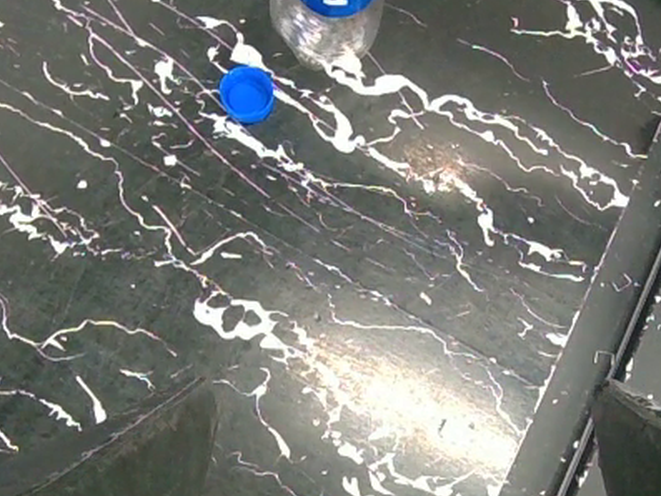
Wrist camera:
Determine the axial distance between the fingertips and the blue cap. (Unit: cm) Number only.

26.6

Please say whether the bottle lies to the right of the robot's hand. (Y/N)

N

Is the blue cap located at the right of the gripper, in this picture? (Y/N)

N

